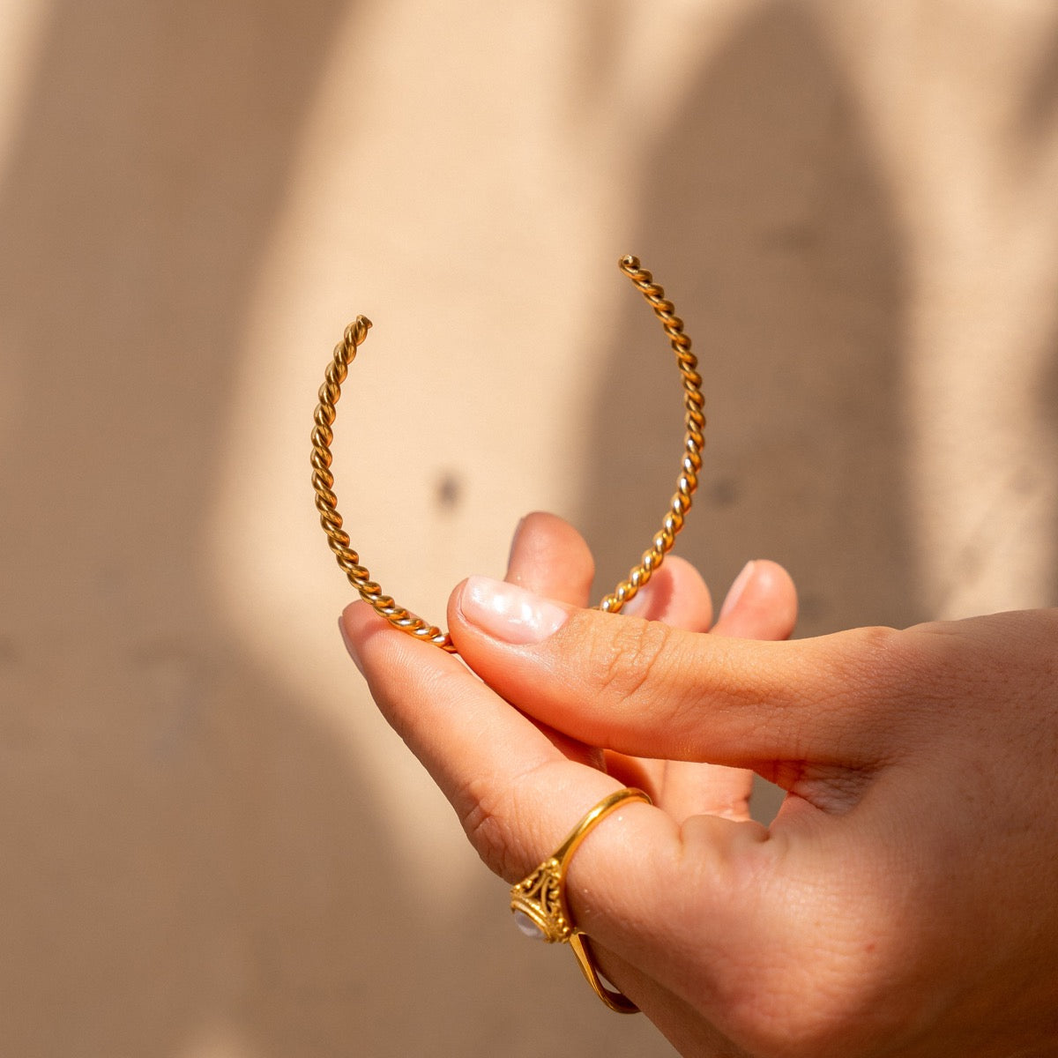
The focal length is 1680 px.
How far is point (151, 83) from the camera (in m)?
0.303
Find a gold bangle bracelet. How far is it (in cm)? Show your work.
Position in the image: (649, 555)
Edges: (318, 510), (703, 421)
Span in pixels = √((703 − 318)² + (510 − 421)²) = 395 px
Physical span ≈ 5.8 cm
Depth = focal length × physical span / span in pixels = 1680 × 5.8 / 395 = 24.7 cm
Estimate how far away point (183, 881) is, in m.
0.310
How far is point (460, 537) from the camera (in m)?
0.318
